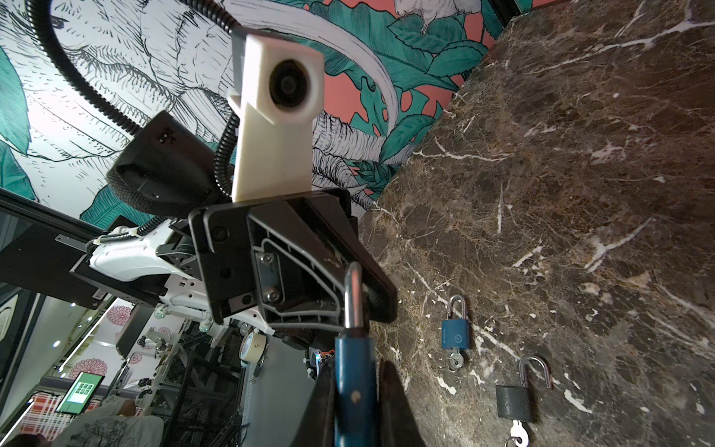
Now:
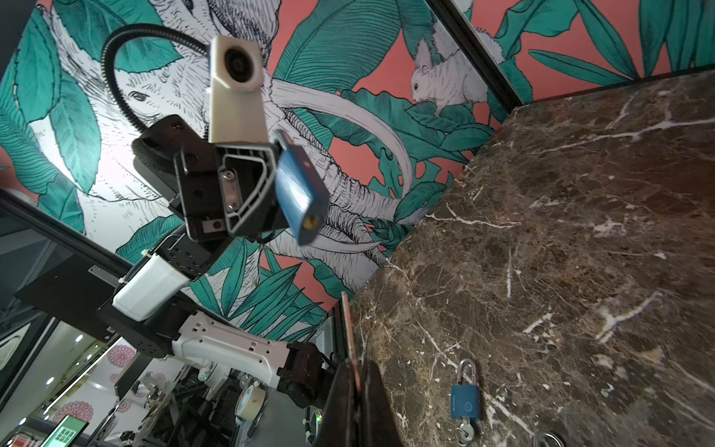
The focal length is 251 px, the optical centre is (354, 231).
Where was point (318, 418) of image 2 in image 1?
[318, 357]
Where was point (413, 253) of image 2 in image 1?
[401, 195]
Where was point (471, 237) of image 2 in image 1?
[461, 173]
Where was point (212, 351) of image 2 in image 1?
[203, 305]
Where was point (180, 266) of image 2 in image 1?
moved
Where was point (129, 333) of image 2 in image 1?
moved
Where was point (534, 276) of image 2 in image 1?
[525, 210]
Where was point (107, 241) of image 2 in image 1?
[66, 207]
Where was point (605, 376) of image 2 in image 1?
[591, 303]
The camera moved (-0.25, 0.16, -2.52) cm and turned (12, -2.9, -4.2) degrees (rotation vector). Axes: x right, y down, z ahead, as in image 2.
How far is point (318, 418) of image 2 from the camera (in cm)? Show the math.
Match in image 1: (318, 357)
Lens distortion: small, but non-square pixels can throw off triangulation
Depth by eye ~ 52.5 cm
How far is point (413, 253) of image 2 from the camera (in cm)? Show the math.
Match in image 1: (401, 195)
Lens distortion: small
Without the rotation = (401, 195) rotated by (-12, 2.9, 4.2) degrees = (415, 252)
Disparity in x = 415 - 413 = 2 px, too small to triangulate
Depth by eye ~ 63.6 cm
